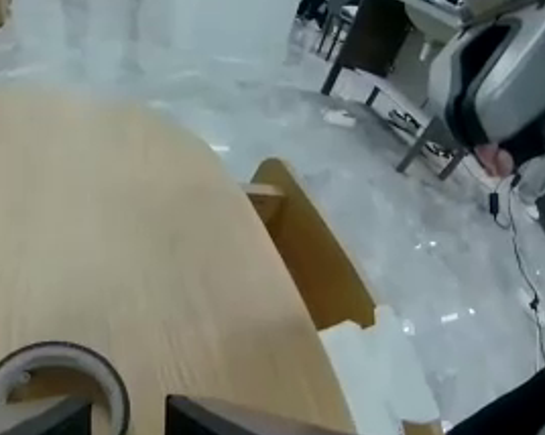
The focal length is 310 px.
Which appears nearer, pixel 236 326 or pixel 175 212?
pixel 236 326

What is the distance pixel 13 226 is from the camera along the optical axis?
123 millimetres

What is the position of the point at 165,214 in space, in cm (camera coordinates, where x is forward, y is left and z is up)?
(17.8, 6.3, 0.3)

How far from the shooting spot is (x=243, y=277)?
172 mm

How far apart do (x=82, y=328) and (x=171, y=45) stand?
207.0cm

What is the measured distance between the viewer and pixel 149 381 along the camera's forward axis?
0.11 m

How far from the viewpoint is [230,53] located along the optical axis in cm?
194.9

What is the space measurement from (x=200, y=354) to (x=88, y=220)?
0.315 ft

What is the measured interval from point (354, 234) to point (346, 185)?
268mm

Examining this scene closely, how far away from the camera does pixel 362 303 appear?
0.867 feet

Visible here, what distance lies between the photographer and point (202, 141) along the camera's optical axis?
251 mm

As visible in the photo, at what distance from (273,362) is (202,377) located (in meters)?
0.04

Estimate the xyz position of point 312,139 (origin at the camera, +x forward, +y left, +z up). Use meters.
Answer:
(1.461, -0.185, 0.347)

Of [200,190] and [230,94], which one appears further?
[230,94]

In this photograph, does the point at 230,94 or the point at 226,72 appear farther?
the point at 226,72

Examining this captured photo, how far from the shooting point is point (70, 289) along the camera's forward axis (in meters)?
0.12

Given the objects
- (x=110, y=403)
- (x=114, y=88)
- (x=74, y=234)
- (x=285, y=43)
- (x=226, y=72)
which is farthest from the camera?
(x=285, y=43)

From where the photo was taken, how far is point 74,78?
44.48 inches

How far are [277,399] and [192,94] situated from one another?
1.43m

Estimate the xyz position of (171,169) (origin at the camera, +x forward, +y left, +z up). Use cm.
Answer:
(21.0, 6.8, 3.5)

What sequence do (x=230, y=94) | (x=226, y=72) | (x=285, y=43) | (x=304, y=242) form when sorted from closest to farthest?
(x=304, y=242)
(x=230, y=94)
(x=226, y=72)
(x=285, y=43)

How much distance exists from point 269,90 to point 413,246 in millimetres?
1073

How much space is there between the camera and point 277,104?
63.24 inches
